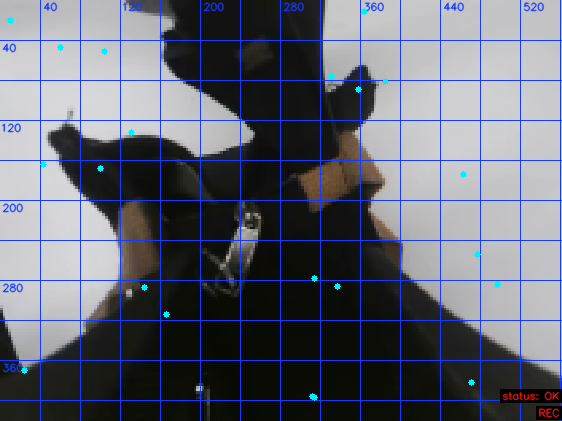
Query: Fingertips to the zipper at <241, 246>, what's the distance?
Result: About 3.0 cm.
